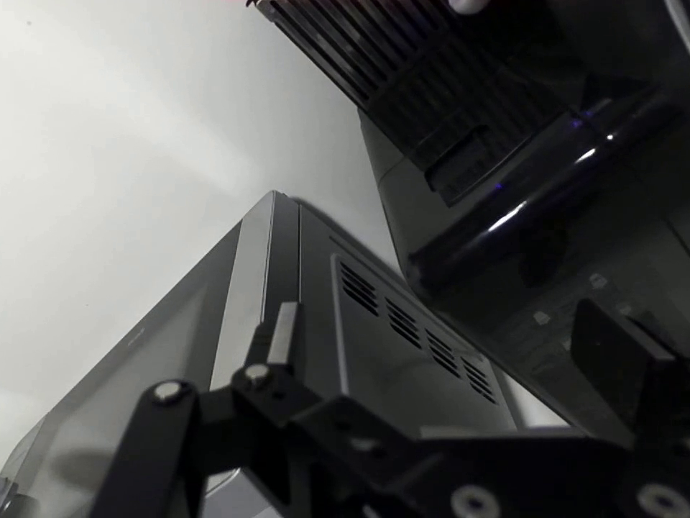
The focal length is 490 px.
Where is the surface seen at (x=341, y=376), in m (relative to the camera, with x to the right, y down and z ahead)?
(-0.002, 0.065, 0.270)

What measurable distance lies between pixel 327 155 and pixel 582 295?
253 mm

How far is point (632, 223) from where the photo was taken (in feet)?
0.505

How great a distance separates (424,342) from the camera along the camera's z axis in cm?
39.4

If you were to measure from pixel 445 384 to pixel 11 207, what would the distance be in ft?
1.219

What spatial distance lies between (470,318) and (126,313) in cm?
38.0

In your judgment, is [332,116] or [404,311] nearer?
[332,116]

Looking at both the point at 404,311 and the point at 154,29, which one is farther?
the point at 404,311

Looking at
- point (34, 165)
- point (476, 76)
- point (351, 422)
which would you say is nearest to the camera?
point (351, 422)

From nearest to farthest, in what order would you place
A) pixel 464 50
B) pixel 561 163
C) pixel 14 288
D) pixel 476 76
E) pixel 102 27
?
pixel 561 163
pixel 476 76
pixel 464 50
pixel 102 27
pixel 14 288

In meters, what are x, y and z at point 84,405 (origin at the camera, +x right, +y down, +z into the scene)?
(-0.223, 0.125, 0.419)

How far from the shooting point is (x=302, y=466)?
0.094 m

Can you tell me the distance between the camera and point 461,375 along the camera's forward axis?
1.342 ft

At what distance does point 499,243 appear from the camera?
0.526 feet

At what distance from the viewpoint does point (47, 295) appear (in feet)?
1.453

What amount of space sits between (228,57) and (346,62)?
10.8 cm

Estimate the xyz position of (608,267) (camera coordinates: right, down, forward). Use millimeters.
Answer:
(87, 3, 163)

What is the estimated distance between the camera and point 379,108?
0.275 meters

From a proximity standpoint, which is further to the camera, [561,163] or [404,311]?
[404,311]

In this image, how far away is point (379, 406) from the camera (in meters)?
0.280

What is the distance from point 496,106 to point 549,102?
0.086 ft

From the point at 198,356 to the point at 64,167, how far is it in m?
0.201

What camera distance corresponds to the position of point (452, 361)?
417mm
